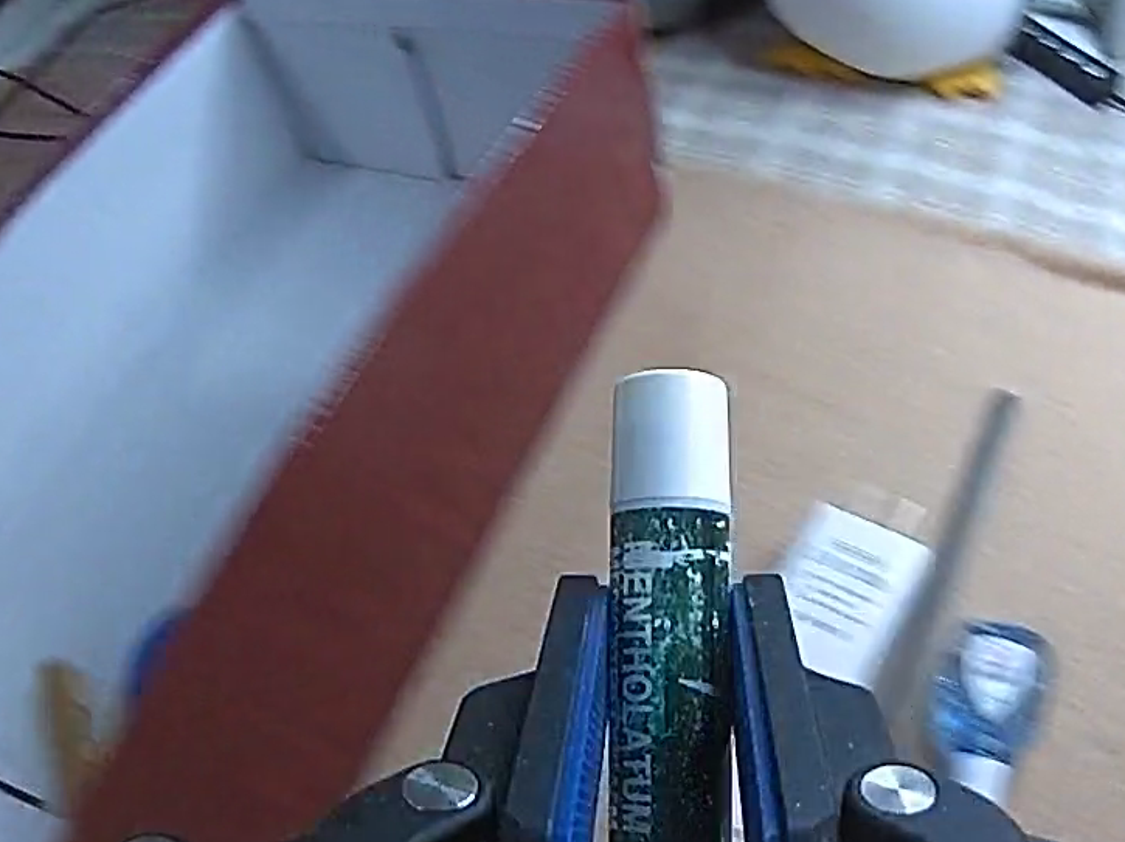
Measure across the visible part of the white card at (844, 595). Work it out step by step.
Physical size ≈ 3.7 cm
Opposite edges: (779, 566), (902, 621)
Apparent size = √((902 − 779)² + (621 − 566)²) = 135 px
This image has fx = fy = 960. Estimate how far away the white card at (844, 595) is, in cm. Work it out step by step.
Distance from the camera = focal length × physical size ÷ apparent size = 960 × 3.7 ÷ 135 = 26.3 cm
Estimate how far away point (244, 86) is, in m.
0.378
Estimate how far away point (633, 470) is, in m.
0.120
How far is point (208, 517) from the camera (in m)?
0.309
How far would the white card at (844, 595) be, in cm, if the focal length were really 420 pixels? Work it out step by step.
Distance from the camera = focal length × physical size ÷ apparent size = 420 × 3.7 ÷ 135 = 11.5 cm
